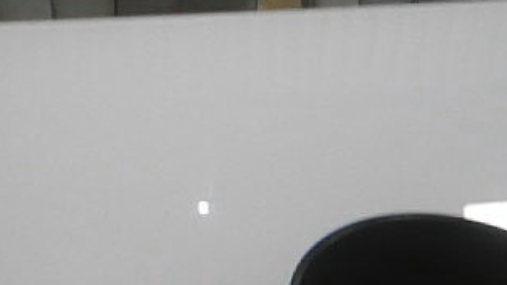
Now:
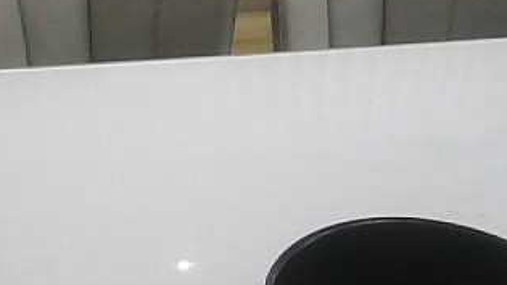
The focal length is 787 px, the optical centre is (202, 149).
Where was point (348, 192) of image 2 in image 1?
[376, 168]
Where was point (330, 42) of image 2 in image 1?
out of view
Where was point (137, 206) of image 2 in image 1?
[161, 179]
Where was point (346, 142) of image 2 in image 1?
[376, 112]
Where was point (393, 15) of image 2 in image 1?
out of view
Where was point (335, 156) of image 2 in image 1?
[364, 128]
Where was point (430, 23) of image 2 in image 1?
out of view
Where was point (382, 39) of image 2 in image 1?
out of view
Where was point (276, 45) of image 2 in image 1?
out of view
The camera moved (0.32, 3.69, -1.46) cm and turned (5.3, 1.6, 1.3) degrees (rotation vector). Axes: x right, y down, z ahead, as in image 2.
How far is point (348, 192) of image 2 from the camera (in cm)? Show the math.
Match in image 1: (376, 168)
Lens distortion: small
With the camera's turn undone = (376, 168) rotated by (-5.3, -1.6, -1.3) degrees = (355, 237)
Disparity in y = 237 - 192 = 45 px
Pixels from centre = 237 - 149 = 88 px
Depth = (focal length · move down - pixels from centre · move ahead) / disparity = (787 · 3.69 - 88 · (-1.46)) / 45 = (2904.03 - (-128.48)) / 45 = 3032.51 / 45 = 67.4 cm
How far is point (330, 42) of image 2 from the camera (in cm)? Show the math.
Match in image 1: out of view, so can't triangulate
Depth ≈ 142.0 cm
